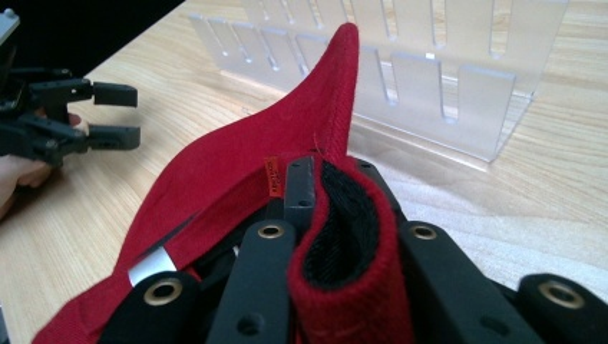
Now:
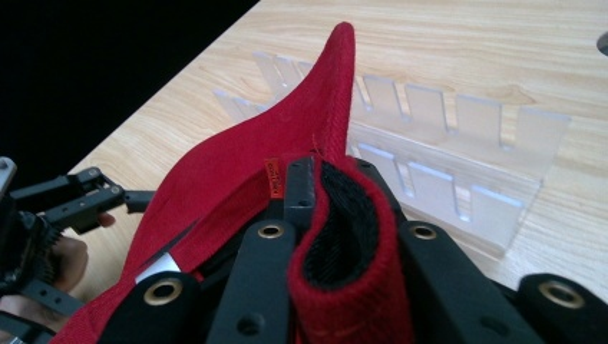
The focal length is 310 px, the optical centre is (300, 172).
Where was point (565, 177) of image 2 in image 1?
[557, 91]
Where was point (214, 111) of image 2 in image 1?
[192, 53]
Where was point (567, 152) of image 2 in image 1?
[559, 69]
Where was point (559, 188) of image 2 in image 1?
[550, 102]
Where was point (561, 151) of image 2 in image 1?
[553, 69]
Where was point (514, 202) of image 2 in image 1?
[505, 76]
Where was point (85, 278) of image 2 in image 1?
[39, 213]
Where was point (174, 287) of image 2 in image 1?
on the gripper
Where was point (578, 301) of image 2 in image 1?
on the gripper
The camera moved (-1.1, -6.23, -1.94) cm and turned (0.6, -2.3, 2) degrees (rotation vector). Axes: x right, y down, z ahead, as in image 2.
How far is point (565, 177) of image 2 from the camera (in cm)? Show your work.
Same point in image 1: (557, 91)
Lens distortion: small
With the camera's turn undone = (557, 91) rotated by (-0.6, 2.3, -2) degrees = (575, 82)
Shift in y = 82 − 177 = -95 px
Pixels from centre = 82 − 172 = -90 px
Depth = (focal length × move down − pixels from centre × move ahead) ÷ shift = (310 × (-6.23) − (-90) × (-1.94)) ÷ (-95) = (-1931.3 − 174.6) ÷ (-95) = -2105.9 ÷ (-95) = 22.2 cm
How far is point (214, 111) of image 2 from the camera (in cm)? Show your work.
Same point in image 1: (192, 53)
Lens distortion: small
With the camera's turn undone = (192, 53) rotated by (-0.6, 2.3, -2) degrees = (202, 62)
Shift in y = 62 − 111 = -49 px
Pixels from centre = 62 − 172 = -110 px
Depth = (focal length × move down − pixels from centre × move ahead) ÷ shift = (310 × (-6.23) − (-110) × (-1.94)) ÷ (-49) = (-1931.3 − 213.4) ÷ (-49) = -2144.7 ÷ (-49) = 43.8 cm
